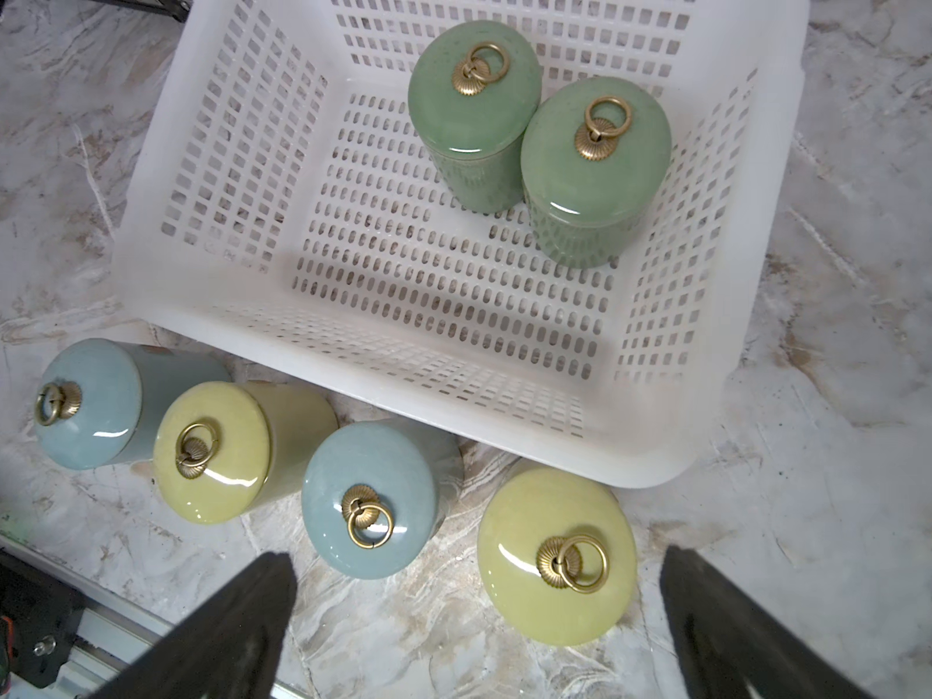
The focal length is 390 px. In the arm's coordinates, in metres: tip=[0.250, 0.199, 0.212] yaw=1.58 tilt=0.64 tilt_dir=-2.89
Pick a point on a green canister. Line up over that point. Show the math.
Green canister: pixel (478, 76)
Spot straight below the gripper: (520, 489)
Offset right in the picture ≈ -0.018 m
Offset up in the picture ≈ 0.206 m
Picture right, in the arm's axes = (cos(yaw), sin(yaw)) = (cos(1.58), sin(1.58)) = (-0.009, 1.000)
Picture up, in the arm's axes = (-sin(yaw), cos(yaw)) = (-1.000, -0.009)
Move = offset right × picture right + offset up × picture up = -0.018 × (-0.009, 1.000) + 0.206 × (-1.000, -0.009) = (-0.206, -0.020) m
Goal = tip + move = (0.250, 0.199) + (-0.206, -0.020) = (0.044, 0.179) m
Length of the move = √((-0.206)² + (-0.020)²) = 0.207 m
Lined up to begin with (within 0.02 m)? 0.207 ≥ 0.02, so no
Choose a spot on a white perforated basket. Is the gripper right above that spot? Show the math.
White perforated basket: pixel (299, 249)
Spot straight below the gripper: (520, 489)
Offset right in the picture ≈ -0.191 m
Offset up in the picture ≈ 0.164 m
Picture right, in the arm's axes = (cos(yaw), sin(yaw)) = (cos(1.58), sin(1.58)) = (-0.009, 1.000)
Picture up, in the arm's axes = (-sin(yaw), cos(yaw)) = (-1.000, -0.009)
Move = offset right × picture right + offset up × picture up = -0.191 × (-0.009, 1.000) + 0.164 × (-1.000, -0.009) = (-0.162, -0.192) m
Goal = tip + move = (0.250, 0.199) + (-0.162, -0.192) = (0.088, 0.007) m
Length of the move = √((-0.162)² + (-0.192)²) = 0.251 m
Lined up (within 0.02 m)? 0.251 ≥ 0.02, so no
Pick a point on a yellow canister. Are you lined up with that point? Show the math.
Yellow canister: pixel (241, 435)
Spot straight below the gripper: (520, 489)
Offset right in the picture ≈ -0.161 m
Offset up in the picture ≈ 0.023 m
Picture right, in the arm's axes = (cos(yaw), sin(yaw)) = (cos(1.58), sin(1.58)) = (-0.009, 1.000)
Picture up, in the arm's axes = (-sin(yaw), cos(yaw)) = (-1.000, -0.009)
Move = offset right × picture right + offset up × picture up = -0.161 × (-0.009, 1.000) + 0.023 × (-1.000, -0.009) = (-0.022, -0.161) m
Goal = tip + move = (0.250, 0.199) + (-0.022, -0.161) = (0.228, 0.038) m
Length of the move = √((-0.022)² + (-0.161)²) = 0.162 m
Lined up (within 0.02 m)? 0.162 ≥ 0.02, so no
